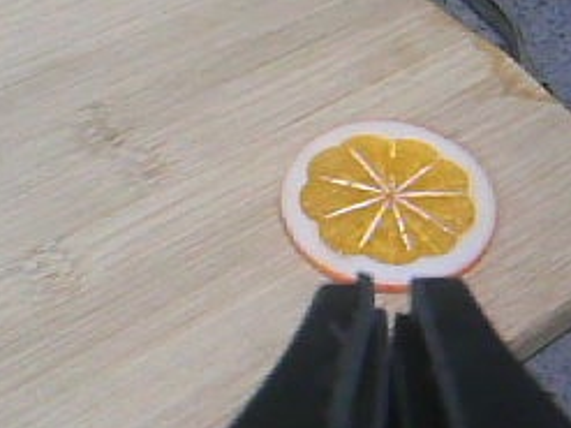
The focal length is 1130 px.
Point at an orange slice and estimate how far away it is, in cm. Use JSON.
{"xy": [384, 200], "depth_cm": 30.5}
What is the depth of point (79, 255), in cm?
29.4
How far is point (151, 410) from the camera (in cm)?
26.6
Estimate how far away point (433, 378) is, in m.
0.099
